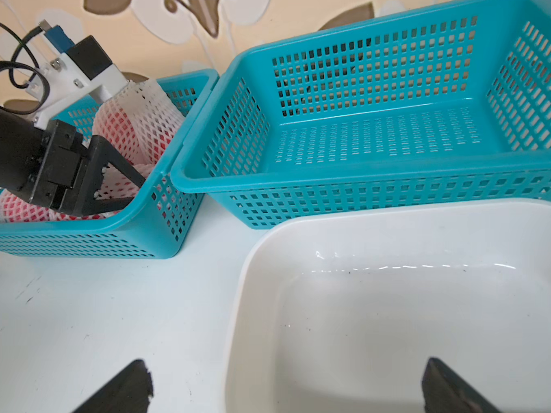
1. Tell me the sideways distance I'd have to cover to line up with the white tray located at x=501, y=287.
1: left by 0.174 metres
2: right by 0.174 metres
2
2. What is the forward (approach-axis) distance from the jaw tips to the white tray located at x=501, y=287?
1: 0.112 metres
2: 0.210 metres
1
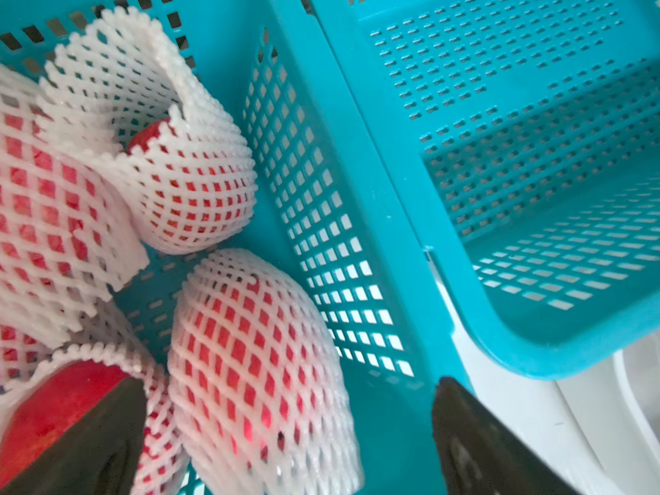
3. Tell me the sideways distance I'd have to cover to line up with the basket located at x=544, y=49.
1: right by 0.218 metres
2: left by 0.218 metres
1
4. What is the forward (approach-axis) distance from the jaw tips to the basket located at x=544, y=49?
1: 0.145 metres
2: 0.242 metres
2
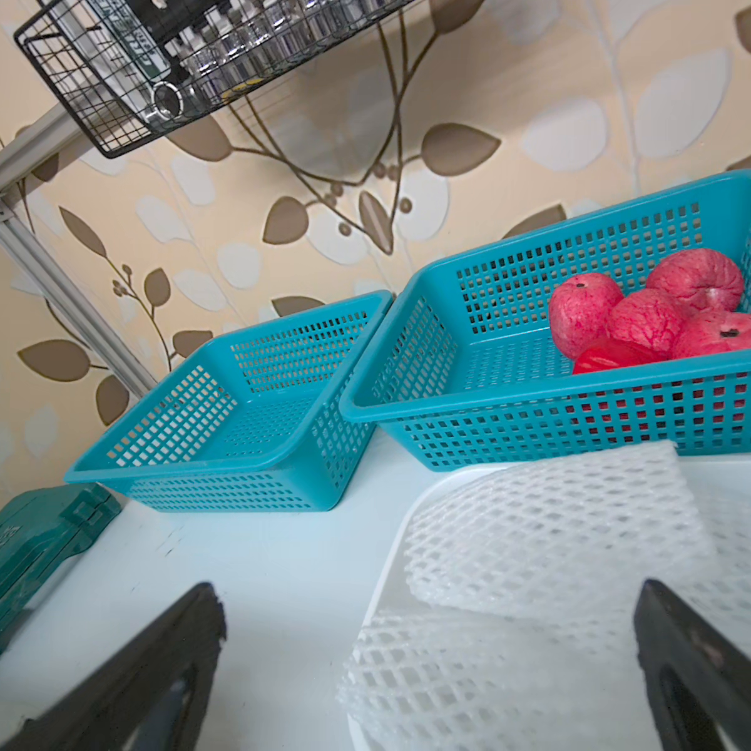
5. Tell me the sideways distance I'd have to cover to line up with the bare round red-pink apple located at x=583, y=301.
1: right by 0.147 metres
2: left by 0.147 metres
1
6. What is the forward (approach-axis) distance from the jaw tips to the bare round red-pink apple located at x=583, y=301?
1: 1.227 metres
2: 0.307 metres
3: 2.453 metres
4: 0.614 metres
2
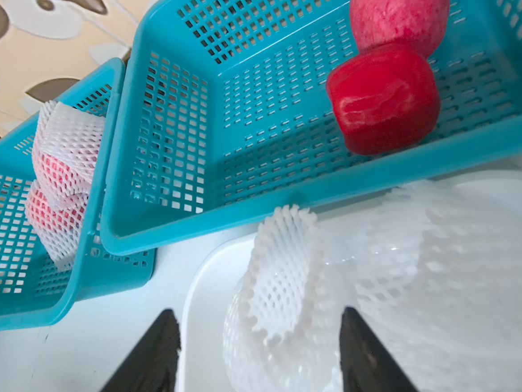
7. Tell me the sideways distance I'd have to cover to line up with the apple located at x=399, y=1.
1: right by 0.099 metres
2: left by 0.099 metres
1
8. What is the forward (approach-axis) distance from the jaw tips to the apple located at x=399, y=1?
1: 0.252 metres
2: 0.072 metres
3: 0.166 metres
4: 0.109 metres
3
